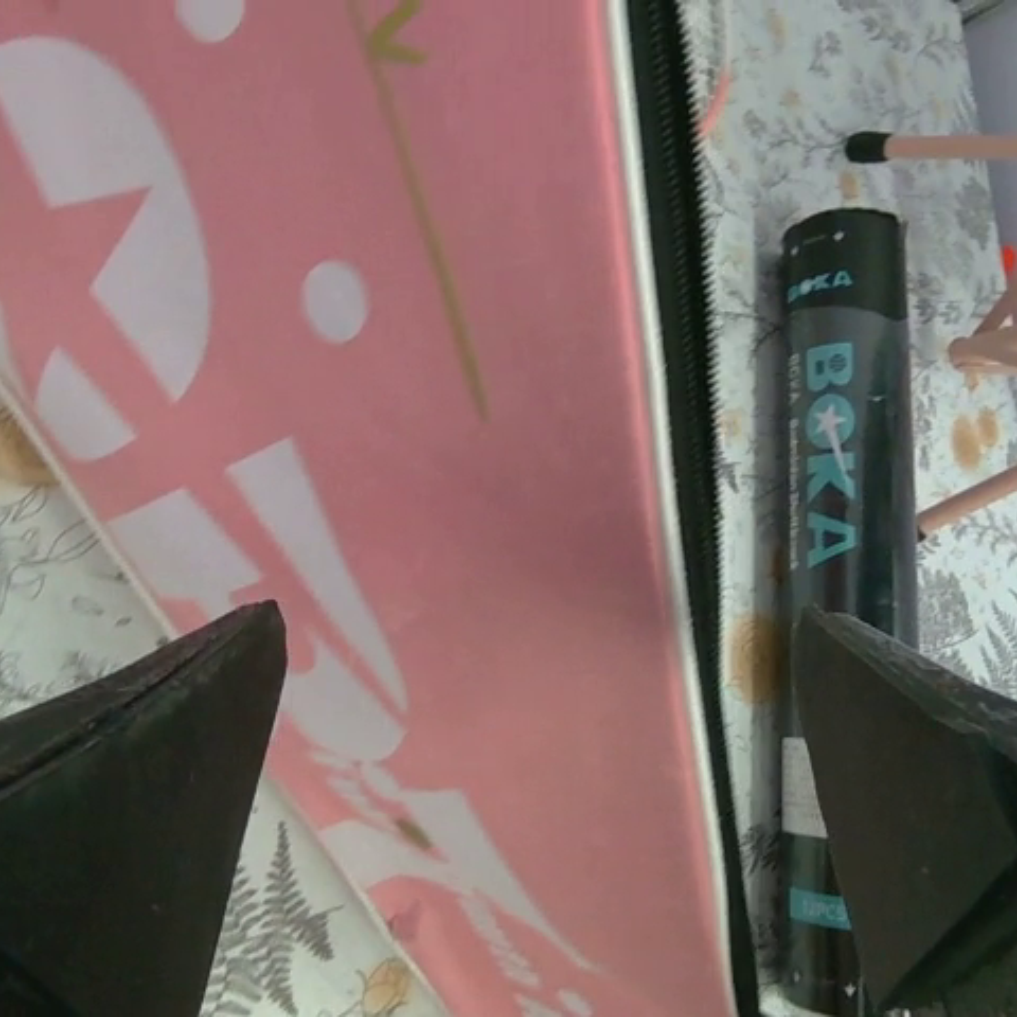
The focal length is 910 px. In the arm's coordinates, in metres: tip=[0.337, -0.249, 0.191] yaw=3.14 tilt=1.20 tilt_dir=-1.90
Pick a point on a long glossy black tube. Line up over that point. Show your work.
Long glossy black tube: at (842, 244)
Where the gripper would land: (178, 671)
Offset right in the image: about 0.298 m
Offset up in the image: about 0.225 m
Image right, in the arm's axes = (cos(yaw), sin(yaw)) = (cos(3.14), sin(3.14)) = (-1.000, 0.002)
Image up, in the arm's axes = (-sin(yaw), cos(yaw)) = (-0.002, -1.000)
Move = offset right * image right + offset up * image up = 0.298 * (-1.000, 0.002) + 0.225 * (-0.002, -1.000) = (-0.298, -0.224) m
Goal = tip + move = (0.337, -0.249) + (-0.298, -0.224) = (0.039, -0.473) m
Length of the move = sqrt((-0.298)^2 + (-0.224)^2) = 0.373 m
Already lined up (within 0.02 m)? 0.373 >= 0.02, so no
